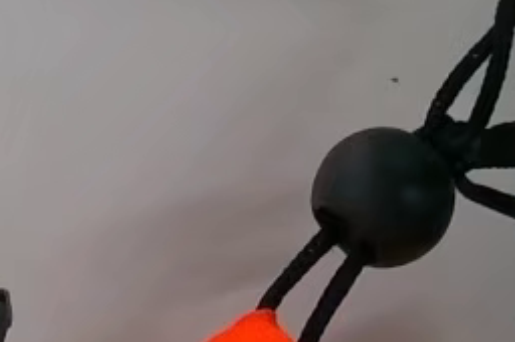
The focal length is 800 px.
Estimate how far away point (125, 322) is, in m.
0.116
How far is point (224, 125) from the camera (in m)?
0.131
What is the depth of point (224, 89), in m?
0.134
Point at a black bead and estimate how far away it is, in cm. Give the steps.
Location: (381, 188)
Edges: (335, 146), (434, 245)
Apparent size = √((434 - 335)² + (245 - 146)²) = 140 px
True size ≈ 1.8 cm
Distance = focal length · true size / apparent size = 800 · 1.8 / 140 = 10.3 cm
